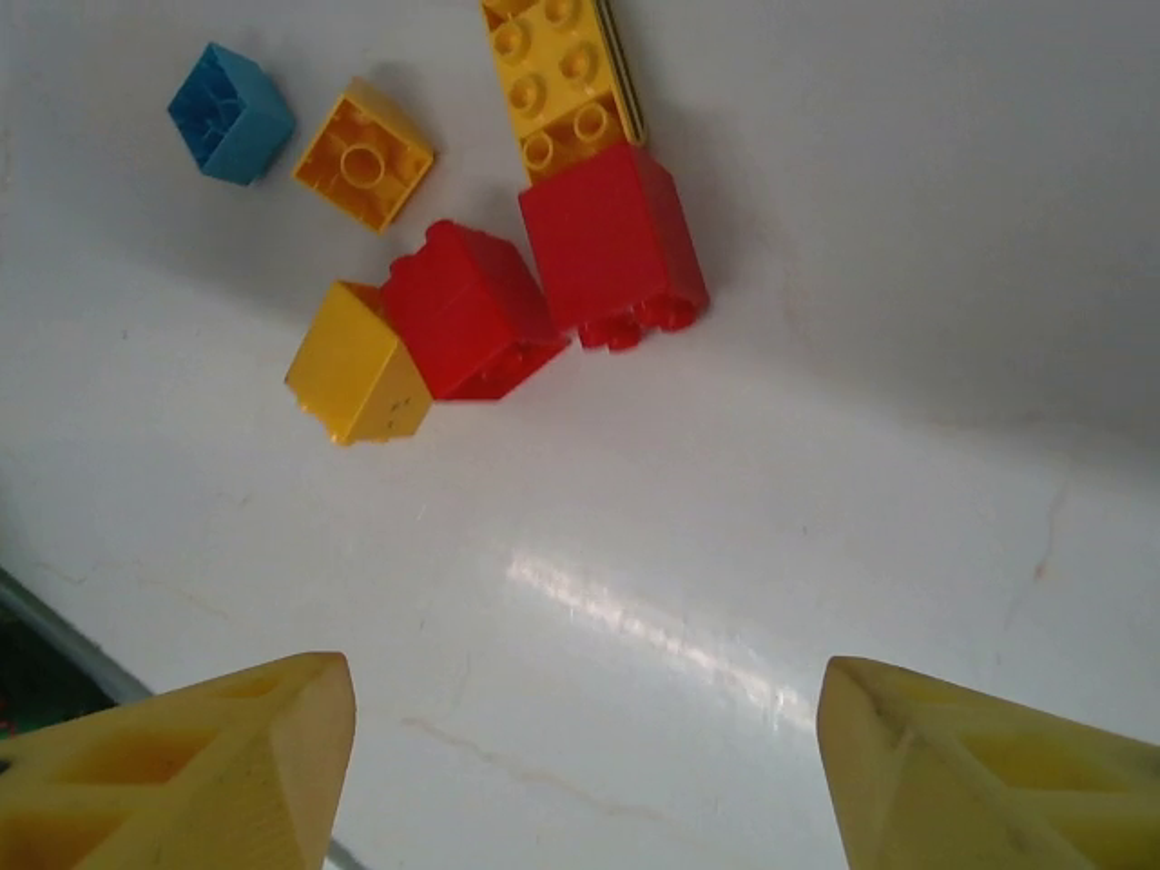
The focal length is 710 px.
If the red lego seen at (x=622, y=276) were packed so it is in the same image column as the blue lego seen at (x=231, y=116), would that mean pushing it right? no
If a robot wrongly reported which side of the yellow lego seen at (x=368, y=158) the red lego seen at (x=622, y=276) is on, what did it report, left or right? left
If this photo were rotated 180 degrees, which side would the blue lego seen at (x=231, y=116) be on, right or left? right
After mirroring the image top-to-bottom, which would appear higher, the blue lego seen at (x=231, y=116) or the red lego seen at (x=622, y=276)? the red lego
